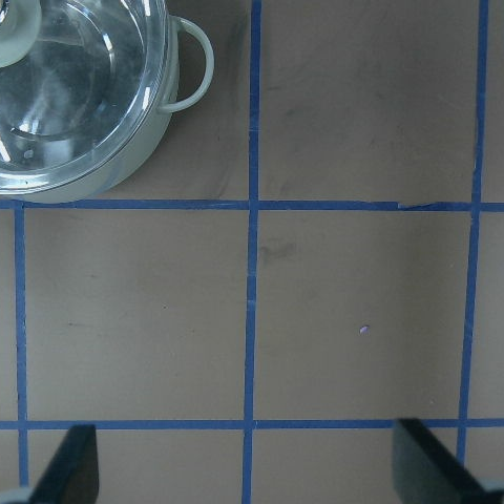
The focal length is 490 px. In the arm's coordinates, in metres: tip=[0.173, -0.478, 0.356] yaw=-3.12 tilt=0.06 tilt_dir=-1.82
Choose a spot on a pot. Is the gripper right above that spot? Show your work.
Pot: pixel (30, 100)
Spot straight below the gripper: (212, 295)
Offset right in the image: about -0.145 m
Offset up in the image: about 0.174 m
Image right, in the arm's axes = (cos(yaw), sin(yaw)) = (cos(-3.12), sin(-3.12)) = (-1.000, -0.022)
Image up, in the arm's axes = (-sin(yaw), cos(yaw)) = (0.022, -1.000)
Move = offset right * image right + offset up * image up = -0.145 * (-1.000, -0.022) + 0.174 * (0.022, -1.000) = (0.149, -0.171) m
Goal = tip + move = (0.173, -0.478) + (0.149, -0.171) = (0.322, -0.649) m
Length of the move = sqrt(0.149^2 + (-0.171)^2) = 0.227 m
Lined up (within 0.02 m)? 0.227 >= 0.02, so no
